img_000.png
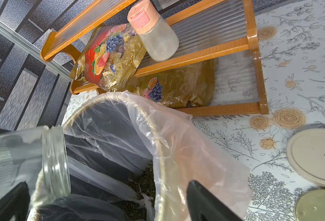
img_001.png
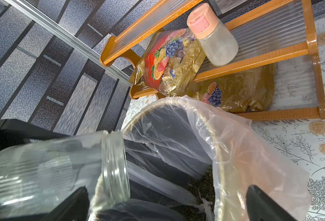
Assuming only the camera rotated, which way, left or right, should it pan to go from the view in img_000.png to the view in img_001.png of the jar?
left
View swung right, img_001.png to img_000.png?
yes
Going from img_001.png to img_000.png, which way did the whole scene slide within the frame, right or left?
left
